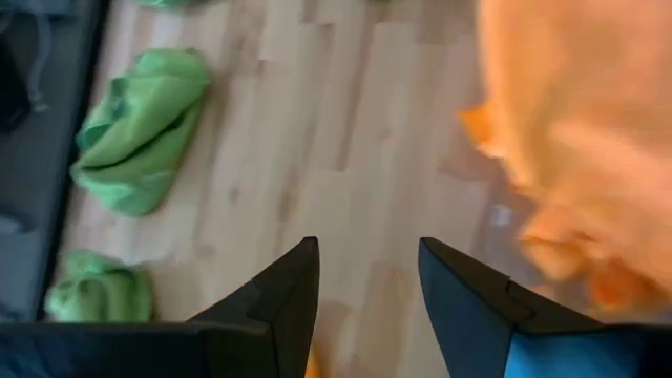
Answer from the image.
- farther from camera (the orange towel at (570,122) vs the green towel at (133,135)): the green towel
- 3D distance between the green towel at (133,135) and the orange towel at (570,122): 0.403 m
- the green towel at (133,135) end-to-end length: 0.203 m
